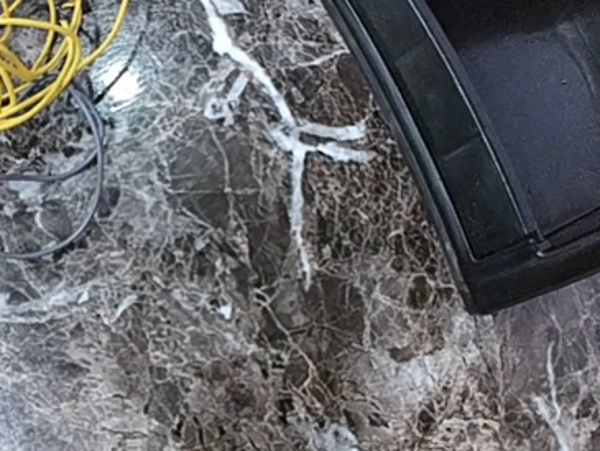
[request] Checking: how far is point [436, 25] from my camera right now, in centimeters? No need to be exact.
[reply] 15 cm
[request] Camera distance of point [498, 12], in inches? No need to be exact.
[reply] 8 in
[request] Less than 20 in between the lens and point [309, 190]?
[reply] yes
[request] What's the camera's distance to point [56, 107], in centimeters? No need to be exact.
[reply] 18 cm
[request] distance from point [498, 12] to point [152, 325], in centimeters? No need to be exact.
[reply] 18 cm
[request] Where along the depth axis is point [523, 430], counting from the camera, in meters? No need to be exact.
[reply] 0.17 m
